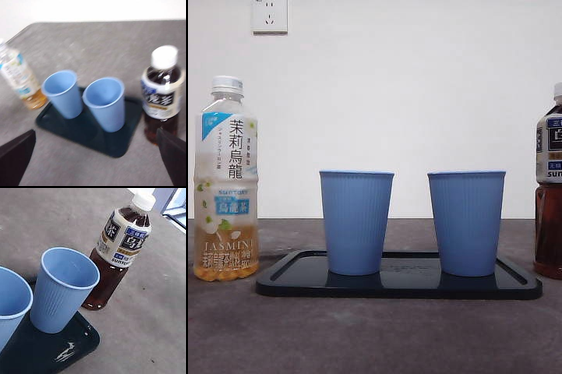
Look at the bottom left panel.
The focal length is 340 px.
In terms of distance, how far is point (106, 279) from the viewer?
55.2cm

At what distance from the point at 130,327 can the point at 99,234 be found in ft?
0.949

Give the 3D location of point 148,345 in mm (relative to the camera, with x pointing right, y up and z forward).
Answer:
(94, -109, 583)

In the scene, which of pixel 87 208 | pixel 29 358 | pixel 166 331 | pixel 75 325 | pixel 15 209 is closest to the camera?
pixel 29 358

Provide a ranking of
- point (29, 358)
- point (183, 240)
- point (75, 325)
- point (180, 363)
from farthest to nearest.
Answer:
point (183, 240), point (180, 363), point (75, 325), point (29, 358)

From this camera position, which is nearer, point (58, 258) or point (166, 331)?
point (58, 258)

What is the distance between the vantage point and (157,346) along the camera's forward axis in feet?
1.939

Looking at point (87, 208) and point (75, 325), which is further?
point (87, 208)

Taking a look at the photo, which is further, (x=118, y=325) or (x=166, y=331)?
(x=166, y=331)

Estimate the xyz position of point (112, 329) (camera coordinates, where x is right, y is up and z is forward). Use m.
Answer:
(0.032, -0.083, 0.574)

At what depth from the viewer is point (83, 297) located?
1.504 ft

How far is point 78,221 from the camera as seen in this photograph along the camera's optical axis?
81.4 cm

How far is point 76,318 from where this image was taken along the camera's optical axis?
1.807 feet

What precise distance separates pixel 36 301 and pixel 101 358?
134mm

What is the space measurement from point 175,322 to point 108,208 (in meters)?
0.410

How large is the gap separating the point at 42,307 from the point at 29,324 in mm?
47

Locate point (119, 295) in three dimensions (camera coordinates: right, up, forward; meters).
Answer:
(0.051, -0.028, 0.658)

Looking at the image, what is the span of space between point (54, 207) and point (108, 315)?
1.126ft

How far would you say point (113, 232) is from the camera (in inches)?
19.82

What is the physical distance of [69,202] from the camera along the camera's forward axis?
2.846 ft

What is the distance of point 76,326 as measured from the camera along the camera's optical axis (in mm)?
539

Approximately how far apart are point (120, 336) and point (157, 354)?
0.227 feet

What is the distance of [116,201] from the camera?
998 mm
